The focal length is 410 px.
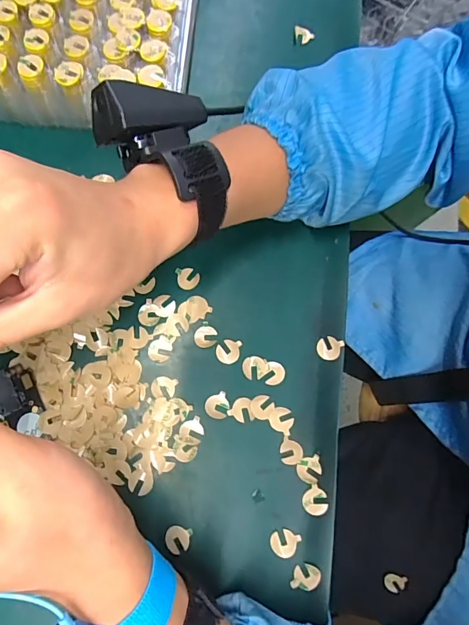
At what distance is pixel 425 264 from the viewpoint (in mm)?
515

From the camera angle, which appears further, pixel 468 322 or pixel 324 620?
pixel 468 322

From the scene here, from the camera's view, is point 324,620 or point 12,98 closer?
point 324,620

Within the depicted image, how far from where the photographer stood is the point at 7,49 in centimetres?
29.8

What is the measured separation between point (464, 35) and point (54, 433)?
1.226ft

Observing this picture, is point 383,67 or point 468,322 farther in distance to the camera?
point 468,322

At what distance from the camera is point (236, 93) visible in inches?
14.20

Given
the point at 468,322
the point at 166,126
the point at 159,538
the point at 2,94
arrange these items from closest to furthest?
the point at 166,126, the point at 159,538, the point at 2,94, the point at 468,322

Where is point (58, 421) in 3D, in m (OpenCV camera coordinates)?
(-0.129, 0.080, 0.271)

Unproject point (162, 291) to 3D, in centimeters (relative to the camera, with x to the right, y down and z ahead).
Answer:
(-6.0, -1.5, 31.1)

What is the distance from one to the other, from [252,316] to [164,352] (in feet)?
0.240

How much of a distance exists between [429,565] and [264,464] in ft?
0.806

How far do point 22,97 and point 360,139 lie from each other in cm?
25.4

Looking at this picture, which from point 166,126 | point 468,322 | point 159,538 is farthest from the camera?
point 468,322

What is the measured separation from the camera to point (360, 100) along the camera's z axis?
0.286 metres

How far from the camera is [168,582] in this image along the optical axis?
19.9 centimetres

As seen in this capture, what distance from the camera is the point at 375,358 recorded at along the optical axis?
527 mm

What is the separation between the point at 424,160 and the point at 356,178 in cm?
6.2

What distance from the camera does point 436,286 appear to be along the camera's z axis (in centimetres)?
50.1

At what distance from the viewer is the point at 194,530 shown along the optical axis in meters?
0.275

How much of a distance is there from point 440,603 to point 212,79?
0.529 meters

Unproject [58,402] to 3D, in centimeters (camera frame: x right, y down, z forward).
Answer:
(-13.1, 6.7, 27.6)

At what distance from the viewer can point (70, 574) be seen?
163mm
